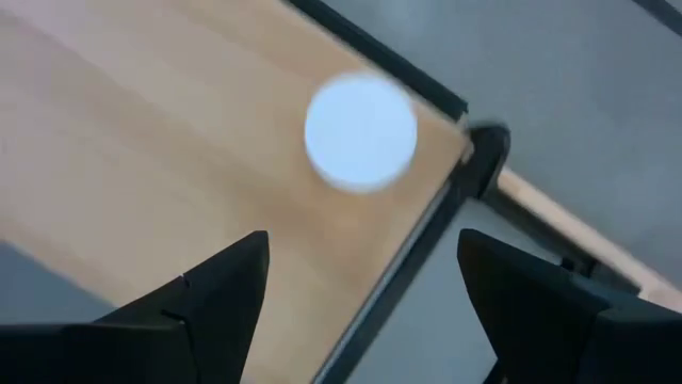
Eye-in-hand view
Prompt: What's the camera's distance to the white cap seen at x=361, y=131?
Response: 13.6 cm

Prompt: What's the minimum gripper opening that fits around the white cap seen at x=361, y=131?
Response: 4.4 cm

